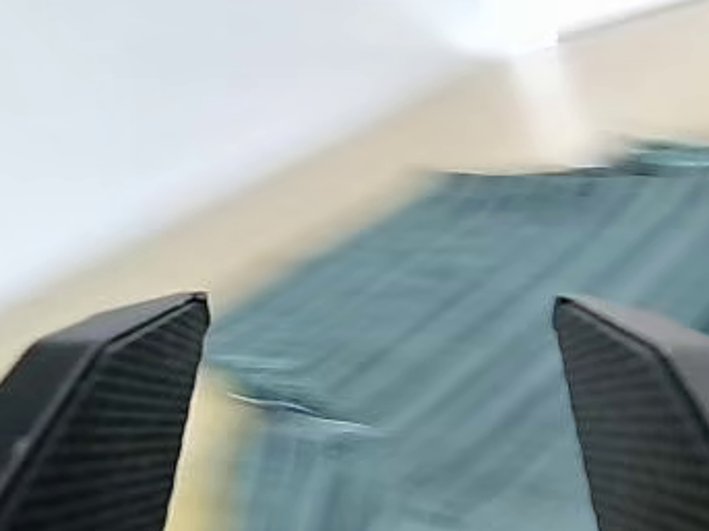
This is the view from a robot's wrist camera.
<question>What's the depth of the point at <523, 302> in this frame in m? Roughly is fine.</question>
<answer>0.28 meters</answer>
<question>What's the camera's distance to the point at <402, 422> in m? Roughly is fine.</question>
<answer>0.24 meters</answer>
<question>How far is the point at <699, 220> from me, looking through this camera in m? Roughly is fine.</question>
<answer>0.28 meters</answer>
